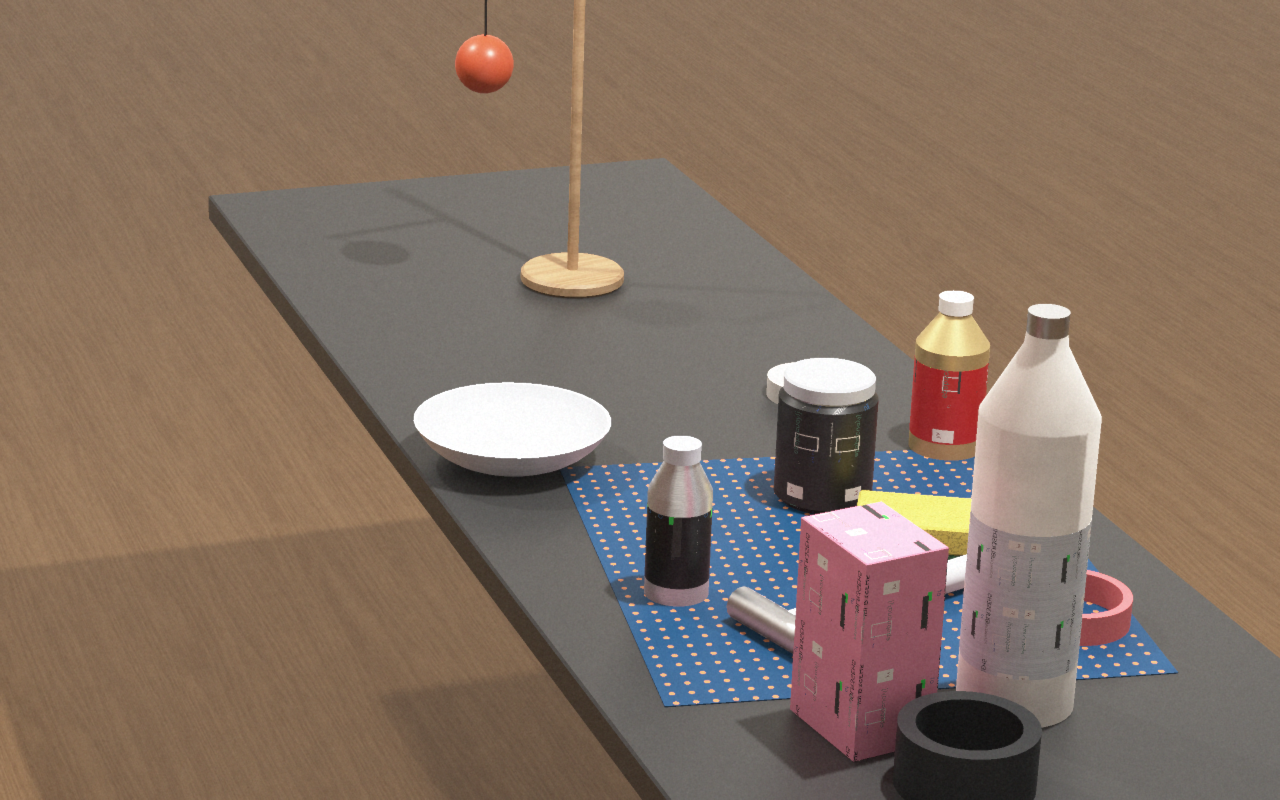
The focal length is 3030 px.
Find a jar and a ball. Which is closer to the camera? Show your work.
Jar: pixel (825, 434), depth ≈ 253.9 cm
Ball: pixel (484, 64), depth ≈ 292.2 cm
Comparison: 253.9 < 292.2
Closer to the camera: jar
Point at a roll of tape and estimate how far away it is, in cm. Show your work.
Pixel: (966, 748)
Edge pixels: (895, 745), (1040, 745)
Span in pixels = 1040 - 895 = 145 px
Real span ≈ 10.0 cm
Distance from the camera = focal length · real span / span in pixels = 3030 · 10.0 / 145 = 209.0 cm
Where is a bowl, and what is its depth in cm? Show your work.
Pixel: (512, 427)
Edge pixels: (418, 430), (608, 430)
Span in pixels = 608 - 418 = 190 px
Real span ≈ 16.6 cm
Distance from the camera = focal length · real span / span in pixels = 3030 · 16.6 / 190 = 264.7 cm
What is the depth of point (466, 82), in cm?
293.8
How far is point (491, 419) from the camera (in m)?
2.712
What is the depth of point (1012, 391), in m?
2.155
